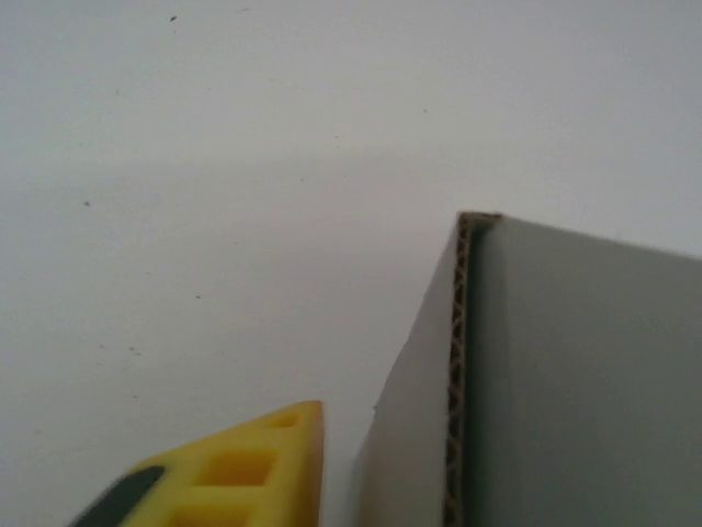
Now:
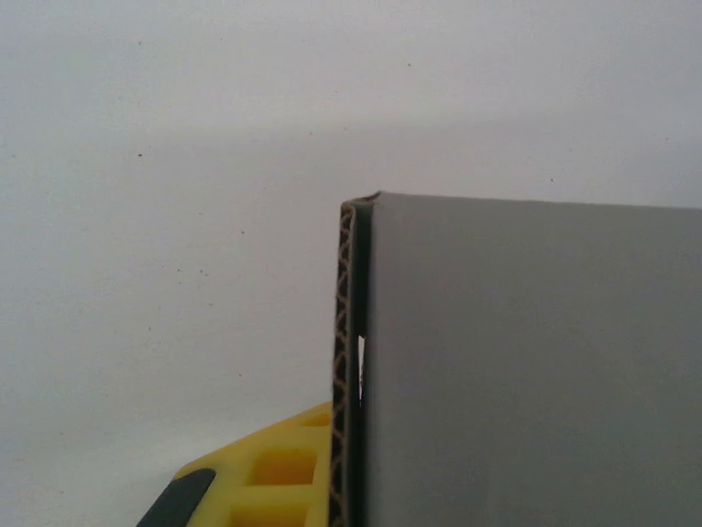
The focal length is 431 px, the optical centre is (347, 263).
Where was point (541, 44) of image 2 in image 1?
[585, 97]
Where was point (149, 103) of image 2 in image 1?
[121, 150]
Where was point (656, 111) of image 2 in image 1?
out of view
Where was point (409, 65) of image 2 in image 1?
[432, 115]
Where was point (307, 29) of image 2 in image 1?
[315, 81]
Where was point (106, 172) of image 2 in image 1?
[49, 223]
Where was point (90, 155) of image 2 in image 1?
[35, 203]
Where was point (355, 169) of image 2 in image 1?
[364, 224]
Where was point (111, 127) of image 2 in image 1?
[69, 174]
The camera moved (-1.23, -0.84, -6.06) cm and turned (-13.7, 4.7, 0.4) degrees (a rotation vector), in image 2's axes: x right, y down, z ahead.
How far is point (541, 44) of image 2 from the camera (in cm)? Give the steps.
Same point in image 1: (585, 97)
Lens distortion: small
Corrected for the turn = (585, 97) rotated by (13.7, -4.7, -0.4) degrees = (567, -27)
Disparity in y = -27 − 44 = -71 px
Pixels from centre = -27 − 263 = -290 px
Depth = (focal length × move down − pixels from centre × move ahead) ÷ disparity = (431 × (-0.84) − (-290) × (-6.06)) ÷ (-71) = (-362.04 − 1757.4) ÷ (-71) = -2119.44 ÷ (-71) = 29.9 cm
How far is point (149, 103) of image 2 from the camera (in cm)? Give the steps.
Same point in image 1: (121, 150)
Lens distortion: small
Corrected for the turn = (121, 150) rotated by (13.7, -4.7, -0.4) degrees = (46, 22)
Disparity in x = 46 − 149 = -103 px
Pixels from centre = 46 − 347 = -301 px
Depth = (focal length × move right − pixels from centre × move ahead) ÷ disparity = (431 × (-1.23) − (-301) × (-6.06)) ÷ (-103) = (-530.13 − 1824.06) ÷ (-103) = -2354.19 ÷ (-103) = 22.9 cm
